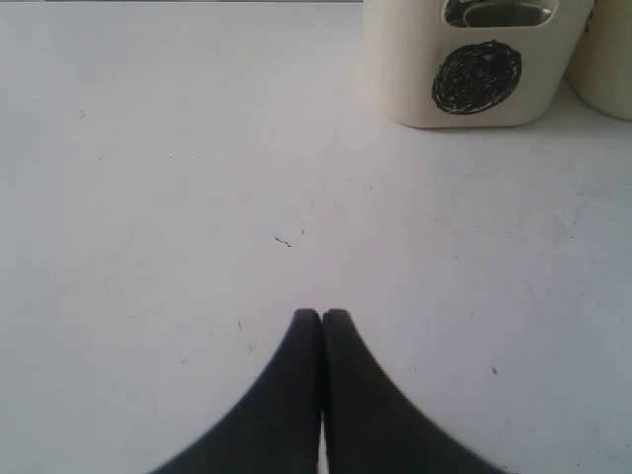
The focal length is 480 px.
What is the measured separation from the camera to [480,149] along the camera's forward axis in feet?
1.324

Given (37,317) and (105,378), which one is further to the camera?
(37,317)

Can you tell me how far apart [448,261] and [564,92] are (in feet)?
0.892

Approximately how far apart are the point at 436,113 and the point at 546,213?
12.1cm

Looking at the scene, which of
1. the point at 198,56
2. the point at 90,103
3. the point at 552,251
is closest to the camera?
the point at 552,251

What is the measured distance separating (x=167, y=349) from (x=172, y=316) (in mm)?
21

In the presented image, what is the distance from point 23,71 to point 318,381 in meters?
0.556

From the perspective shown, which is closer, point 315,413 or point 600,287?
point 315,413

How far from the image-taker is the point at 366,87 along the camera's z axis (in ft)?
1.594

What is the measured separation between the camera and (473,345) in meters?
0.260

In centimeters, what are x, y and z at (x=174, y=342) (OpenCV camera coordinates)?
(-7.5, 6.8, 26.0)

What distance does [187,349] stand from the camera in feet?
0.844

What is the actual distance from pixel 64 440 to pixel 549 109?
44.9 cm

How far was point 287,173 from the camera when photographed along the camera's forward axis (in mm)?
377

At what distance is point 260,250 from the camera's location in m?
0.313

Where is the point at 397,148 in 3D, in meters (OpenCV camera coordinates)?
(0.068, -0.055, 0.404)

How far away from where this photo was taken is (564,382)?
0.244 meters

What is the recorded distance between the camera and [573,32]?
362 mm

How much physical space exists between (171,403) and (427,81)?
0.291 m

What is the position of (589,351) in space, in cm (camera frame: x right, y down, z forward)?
(14.4, 7.1, 25.8)

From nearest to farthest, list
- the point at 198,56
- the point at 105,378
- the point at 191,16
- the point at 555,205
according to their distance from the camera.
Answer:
the point at 105,378 < the point at 555,205 < the point at 198,56 < the point at 191,16

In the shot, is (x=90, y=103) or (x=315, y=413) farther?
(x=90, y=103)

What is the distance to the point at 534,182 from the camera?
0.370m
